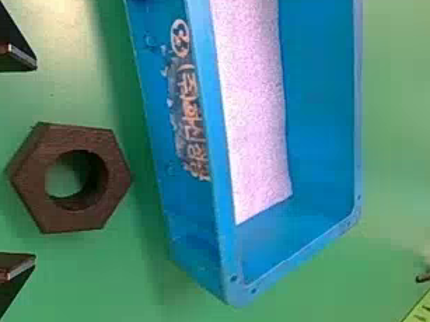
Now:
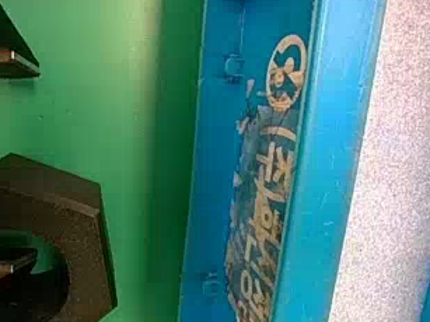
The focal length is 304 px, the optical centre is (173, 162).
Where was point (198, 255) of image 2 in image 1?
[161, 153]
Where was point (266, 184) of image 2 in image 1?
[186, 94]
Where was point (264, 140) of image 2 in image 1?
[179, 74]
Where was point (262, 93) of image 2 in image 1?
[171, 50]
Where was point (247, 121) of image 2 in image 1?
[167, 68]
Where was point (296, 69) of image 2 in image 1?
[184, 35]
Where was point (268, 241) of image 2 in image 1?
[195, 121]
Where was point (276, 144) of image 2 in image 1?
[186, 73]
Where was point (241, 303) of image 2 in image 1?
[192, 163]
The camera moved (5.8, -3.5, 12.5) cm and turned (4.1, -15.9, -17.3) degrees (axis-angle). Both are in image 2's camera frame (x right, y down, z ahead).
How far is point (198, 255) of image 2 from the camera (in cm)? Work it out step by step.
Match in image 1: (161, 153)
Lens distortion: small
With the camera's turn undone = (161, 153) rotated by (-4.1, 15.9, 17.3) degrees = (246, 184)
Disparity in y = 184 - 255 = -71 px
Pixels from centre = 184 - 162 = 22 px
Depth = (focal length * move down - pixels from centre * move ahead) / disparity = (304 * (-3.5) - 22 * 12.5) / (-71) = (-1064 - 275) / (-71) = -1339 / (-71) = 18.9 cm
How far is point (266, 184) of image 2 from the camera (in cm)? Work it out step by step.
Match in image 1: (186, 94)
Lens distortion: small
With the camera's turn undone = (186, 94) rotated by (-4.1, 15.9, 17.3) degrees = (290, 133)
Disparity in y = 133 - 184 = -51 px
Pixels from centre = 133 - 162 = -29 px
Depth = (focal length * move down - pixels from centre * move ahead) / disparity = (304 * (-3.5) - (-29) * 12.5) / (-51) = (-1064 - (-362.5)) / (-51) = -701.5 / (-51) = 13.8 cm
